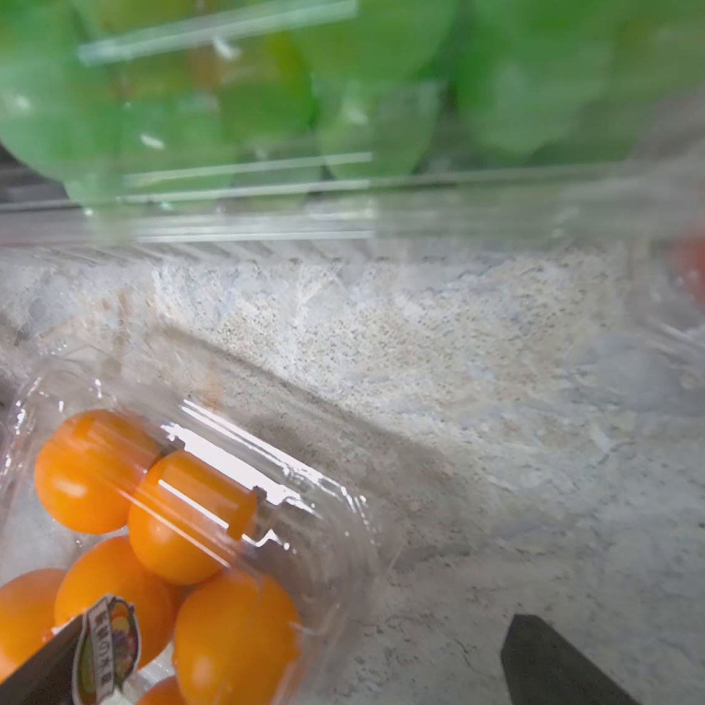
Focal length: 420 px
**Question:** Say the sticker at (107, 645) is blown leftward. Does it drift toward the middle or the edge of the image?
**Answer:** the edge

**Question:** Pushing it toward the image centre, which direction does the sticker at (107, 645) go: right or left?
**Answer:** right

